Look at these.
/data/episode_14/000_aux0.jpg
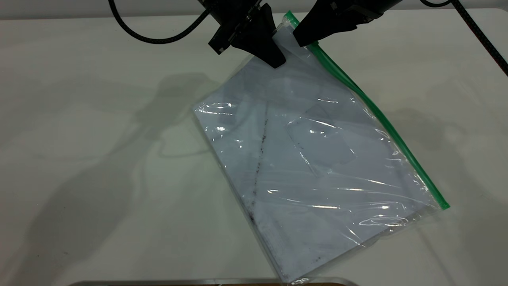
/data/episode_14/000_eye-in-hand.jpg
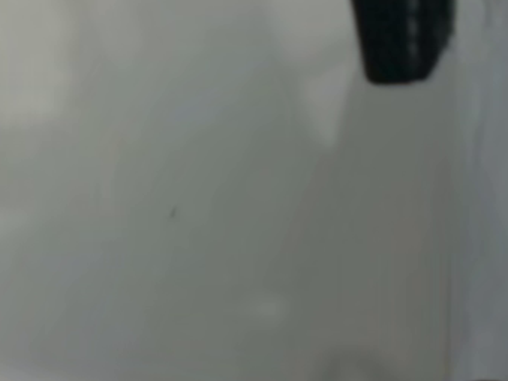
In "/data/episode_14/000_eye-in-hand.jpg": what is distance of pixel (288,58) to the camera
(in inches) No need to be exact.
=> It's about 12 in away.
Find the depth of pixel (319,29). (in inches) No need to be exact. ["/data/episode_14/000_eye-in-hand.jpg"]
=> 12 in, roughly.
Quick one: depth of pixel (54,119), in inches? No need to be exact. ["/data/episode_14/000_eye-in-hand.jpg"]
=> Somewhere near 11 in.
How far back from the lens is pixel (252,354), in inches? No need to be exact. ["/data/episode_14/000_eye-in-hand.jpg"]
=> Looks like 10 in.
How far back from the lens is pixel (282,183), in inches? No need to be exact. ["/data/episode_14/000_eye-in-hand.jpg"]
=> Around 11 in.
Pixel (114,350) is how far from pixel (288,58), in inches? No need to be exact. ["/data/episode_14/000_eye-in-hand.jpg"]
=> Roughly 4 in.
